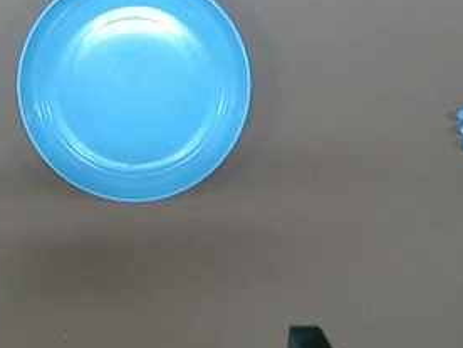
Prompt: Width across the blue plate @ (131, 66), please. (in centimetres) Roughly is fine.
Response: 20 centimetres

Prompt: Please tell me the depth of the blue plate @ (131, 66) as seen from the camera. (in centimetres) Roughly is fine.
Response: 57 centimetres

